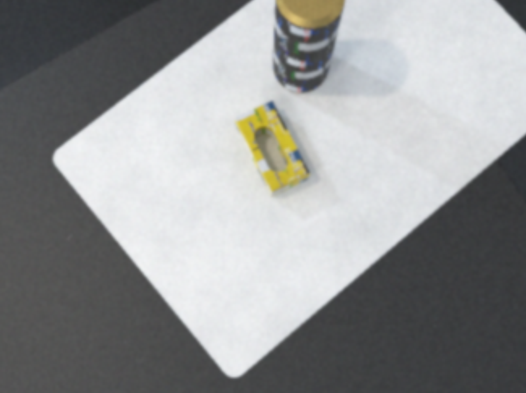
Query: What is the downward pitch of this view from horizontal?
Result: 77 degrees
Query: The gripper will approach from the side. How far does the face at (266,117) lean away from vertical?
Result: 89 degrees
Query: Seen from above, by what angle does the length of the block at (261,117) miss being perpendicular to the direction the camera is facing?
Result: 64 degrees
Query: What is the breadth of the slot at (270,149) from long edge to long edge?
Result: 1.9 centimetres
